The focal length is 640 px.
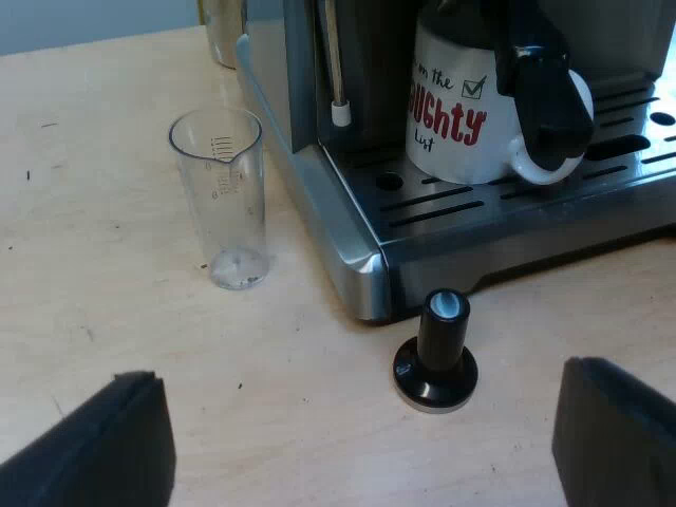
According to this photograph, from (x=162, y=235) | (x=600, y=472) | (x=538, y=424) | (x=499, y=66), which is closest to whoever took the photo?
(x=600, y=472)

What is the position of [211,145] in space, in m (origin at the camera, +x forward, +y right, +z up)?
(0.390, -0.082, 0.076)

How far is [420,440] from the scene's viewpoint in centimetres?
35.6

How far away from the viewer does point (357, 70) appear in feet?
1.369

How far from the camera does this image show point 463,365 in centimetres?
37.5

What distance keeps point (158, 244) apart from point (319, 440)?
19.5cm

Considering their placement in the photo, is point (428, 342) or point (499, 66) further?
point (428, 342)

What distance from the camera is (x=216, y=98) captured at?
0.592 meters

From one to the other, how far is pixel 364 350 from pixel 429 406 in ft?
0.185

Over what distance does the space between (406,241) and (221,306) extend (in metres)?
0.130

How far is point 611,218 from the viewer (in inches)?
16.64

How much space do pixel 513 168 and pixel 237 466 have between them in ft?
0.805

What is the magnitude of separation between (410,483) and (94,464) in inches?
10.78

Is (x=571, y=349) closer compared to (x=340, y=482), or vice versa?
(x=340, y=482)

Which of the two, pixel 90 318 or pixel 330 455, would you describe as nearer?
pixel 330 455

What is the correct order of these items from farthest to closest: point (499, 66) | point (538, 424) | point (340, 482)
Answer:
1. point (538, 424)
2. point (340, 482)
3. point (499, 66)

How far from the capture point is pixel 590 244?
0.433 metres

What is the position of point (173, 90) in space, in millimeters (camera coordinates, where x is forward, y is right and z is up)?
(600, -161, 167)

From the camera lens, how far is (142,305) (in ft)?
1.381

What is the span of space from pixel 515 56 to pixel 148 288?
0.283 metres

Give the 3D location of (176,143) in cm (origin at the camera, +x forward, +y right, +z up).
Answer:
(36.9, -9.7, 7.3)

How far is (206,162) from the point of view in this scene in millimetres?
351

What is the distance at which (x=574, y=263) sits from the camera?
0.450 m
